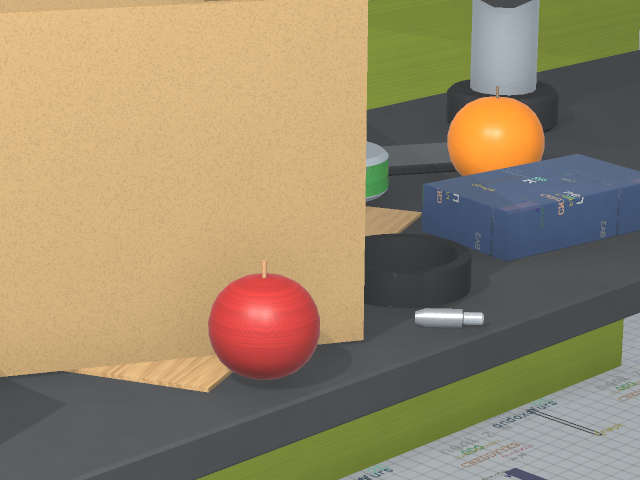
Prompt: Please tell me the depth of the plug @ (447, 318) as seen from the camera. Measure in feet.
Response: Depth: 4.1 feet.

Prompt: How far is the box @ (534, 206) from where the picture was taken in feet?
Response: 4.6 feet.

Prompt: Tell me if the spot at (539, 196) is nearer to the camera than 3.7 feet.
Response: No.

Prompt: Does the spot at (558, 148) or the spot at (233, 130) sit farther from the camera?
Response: The spot at (558, 148) is the more distant one.

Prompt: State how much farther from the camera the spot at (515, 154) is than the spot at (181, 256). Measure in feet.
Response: Around 1.3 feet, I think.

